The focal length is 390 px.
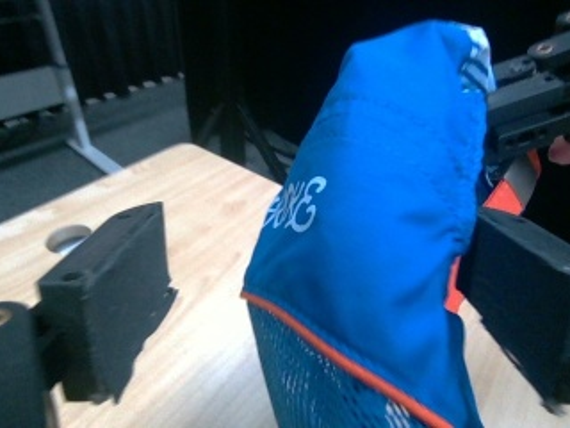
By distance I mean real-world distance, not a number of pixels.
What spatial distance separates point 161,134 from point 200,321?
5.627 ft

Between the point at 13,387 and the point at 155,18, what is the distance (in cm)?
256.5

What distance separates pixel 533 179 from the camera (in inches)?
5.32

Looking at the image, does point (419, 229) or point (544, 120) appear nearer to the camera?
point (419, 229)

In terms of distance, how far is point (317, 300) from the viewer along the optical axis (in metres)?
0.064

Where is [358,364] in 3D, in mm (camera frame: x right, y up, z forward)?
(12, -24, 61)

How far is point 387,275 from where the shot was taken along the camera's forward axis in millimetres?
64

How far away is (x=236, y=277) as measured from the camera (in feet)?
1.344

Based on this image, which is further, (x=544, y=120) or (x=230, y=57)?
(x=230, y=57)

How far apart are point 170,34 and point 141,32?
0.642 ft

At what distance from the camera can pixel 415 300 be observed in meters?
0.065

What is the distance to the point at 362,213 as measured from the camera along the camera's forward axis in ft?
0.219

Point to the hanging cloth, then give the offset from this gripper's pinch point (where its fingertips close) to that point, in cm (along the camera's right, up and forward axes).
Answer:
[373, 222], offset (0.7, 0.6, -4.7)

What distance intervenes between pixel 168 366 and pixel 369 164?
312mm

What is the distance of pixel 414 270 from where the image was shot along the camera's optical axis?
0.066m

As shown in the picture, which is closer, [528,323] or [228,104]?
[528,323]

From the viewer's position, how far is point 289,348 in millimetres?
68

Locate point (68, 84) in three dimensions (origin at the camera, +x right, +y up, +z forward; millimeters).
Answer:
(-880, 524, 1545)
